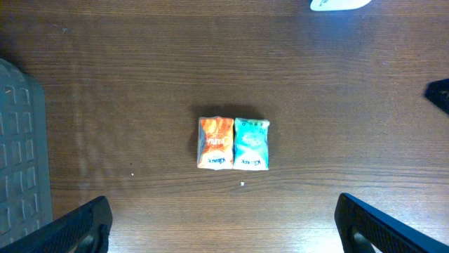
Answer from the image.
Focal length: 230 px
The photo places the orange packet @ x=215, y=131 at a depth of 12.9 inches.
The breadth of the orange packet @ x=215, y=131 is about 2.0 inches.
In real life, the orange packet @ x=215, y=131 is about 3.0 inches long.
